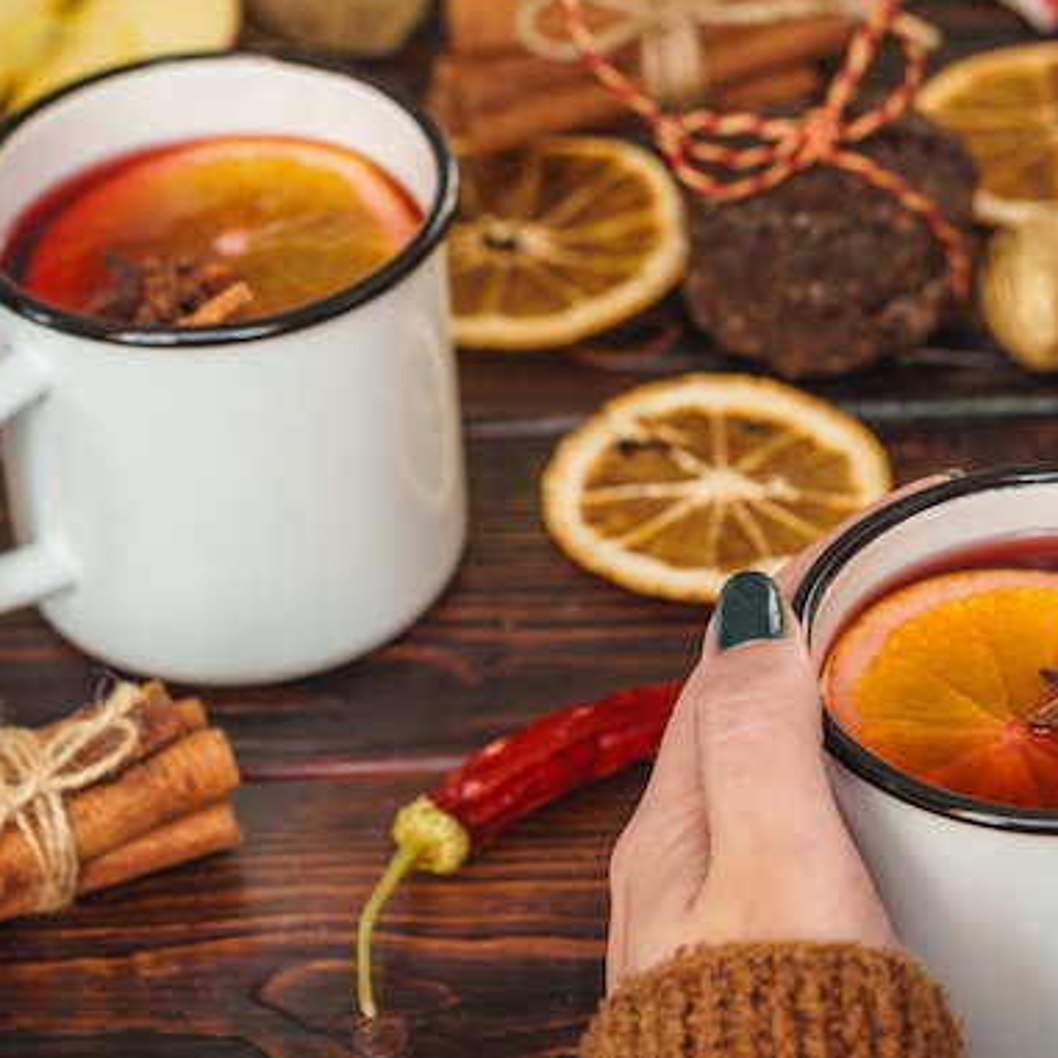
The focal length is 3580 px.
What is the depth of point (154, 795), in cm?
57.6
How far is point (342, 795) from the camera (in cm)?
60.0
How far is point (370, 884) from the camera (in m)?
0.585
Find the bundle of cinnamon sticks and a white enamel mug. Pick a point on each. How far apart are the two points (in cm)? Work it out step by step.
Bundle of cinnamon sticks: at (628, 20), depth ≈ 72.6 cm
White enamel mug: at (206, 420), depth ≈ 58.1 cm
Gap in the image plane ≈ 10.6 cm
Depth gap = 72.6 - 58.1 = 14.5 cm
Distance = √(gap in the image plane² + depth gap²) = √(10.6² + 14.5²) = 18.0 cm
